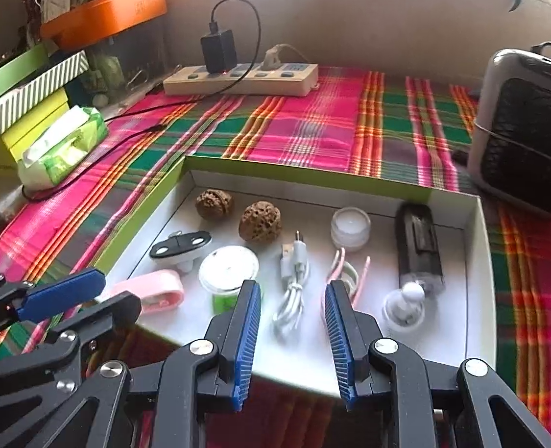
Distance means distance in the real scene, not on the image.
Query: Estimate the distance that separates the spot at x=45, y=133 and the spot at x=476, y=401. Roughly is fine.
Result: 19 in
Query: distance the spot at x=71, y=338 and the spot at x=412, y=309
Roughly is fine.
Result: 7 in
Query: Of the spot at x=450, y=341 and the spot at x=514, y=33, is the latter farther from the camera? Yes or no?
Result: Yes
Query: Tell me how far into the scene the spot at x=365, y=236 sits, measured from the camera. Roughly is fine.
Result: 8 in
Query: I need to know if the spot at x=71, y=338 is closer than 2 in to the camera. Yes or no?
Result: No
Query: Please estimate how far the spot at x=514, y=33 lies from the spot at x=365, y=236. Roughly is fine.
Result: 19 in
Query: Between the spot at x=412, y=309 and the spot at x=476, y=401, what's closest to the camera?
Result: The spot at x=476, y=401
